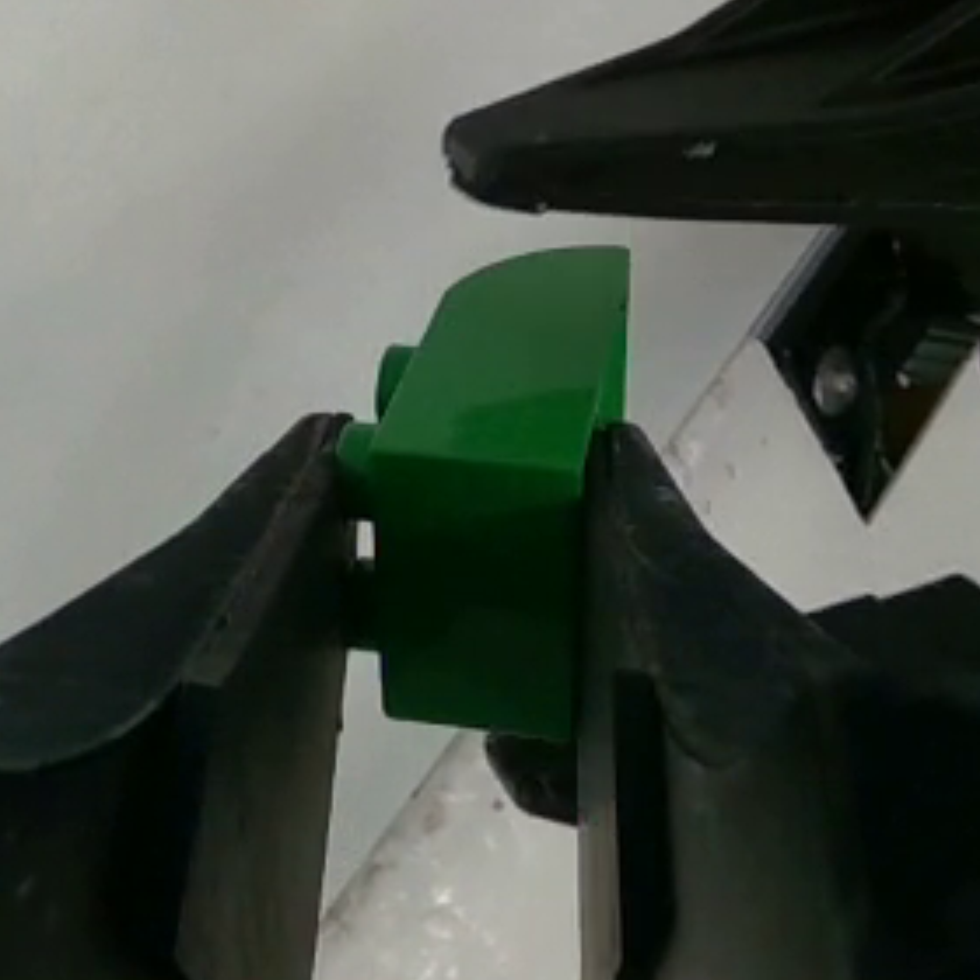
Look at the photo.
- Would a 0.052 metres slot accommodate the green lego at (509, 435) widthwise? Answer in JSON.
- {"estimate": true}
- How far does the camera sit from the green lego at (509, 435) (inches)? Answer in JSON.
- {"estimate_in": 5}
